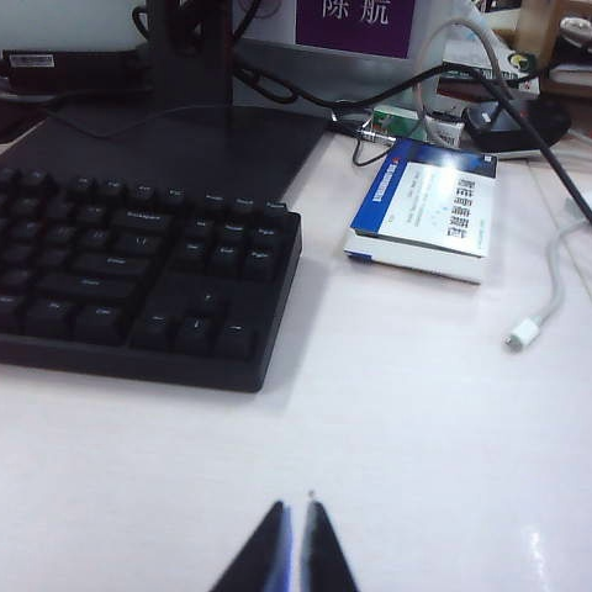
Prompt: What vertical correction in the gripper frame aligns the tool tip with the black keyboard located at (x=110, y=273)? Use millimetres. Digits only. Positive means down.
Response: 53

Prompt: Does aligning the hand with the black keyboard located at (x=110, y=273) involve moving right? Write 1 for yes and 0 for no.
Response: 0

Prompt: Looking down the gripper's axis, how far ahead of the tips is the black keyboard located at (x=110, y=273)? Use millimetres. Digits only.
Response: 198

